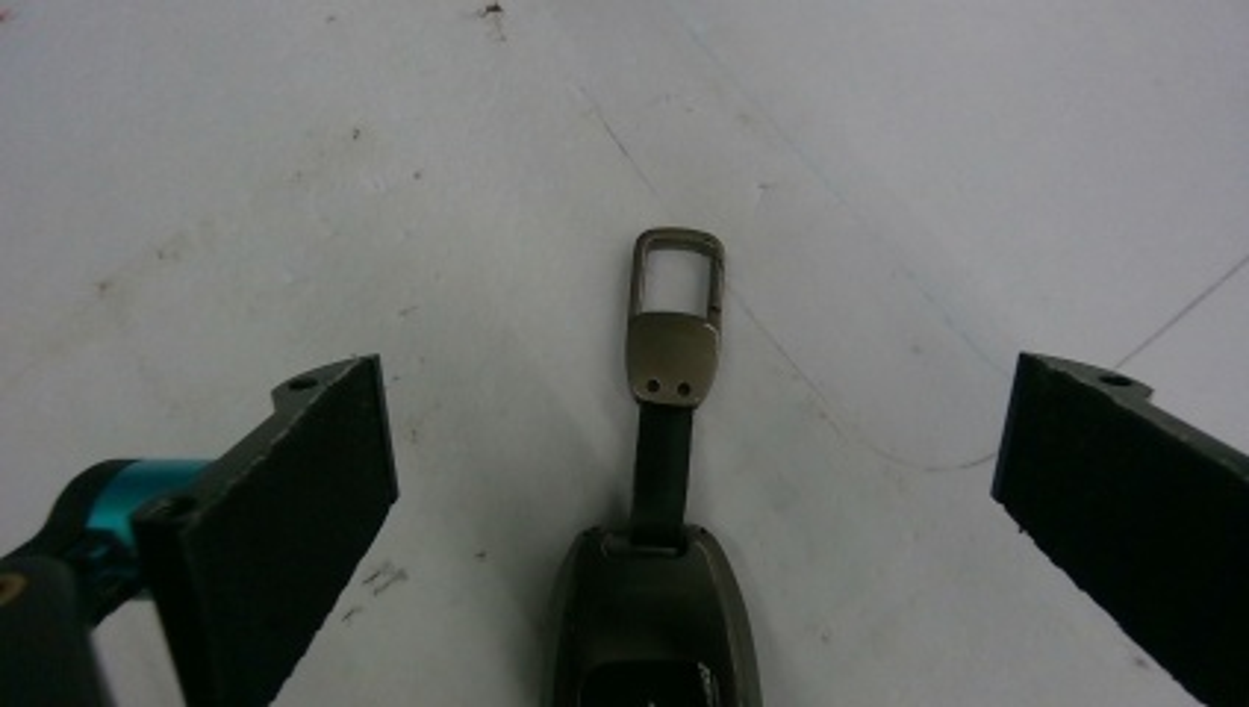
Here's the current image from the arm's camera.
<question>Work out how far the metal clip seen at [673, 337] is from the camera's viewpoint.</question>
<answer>138 mm.</answer>
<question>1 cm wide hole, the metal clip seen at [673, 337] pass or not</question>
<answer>No.</answer>
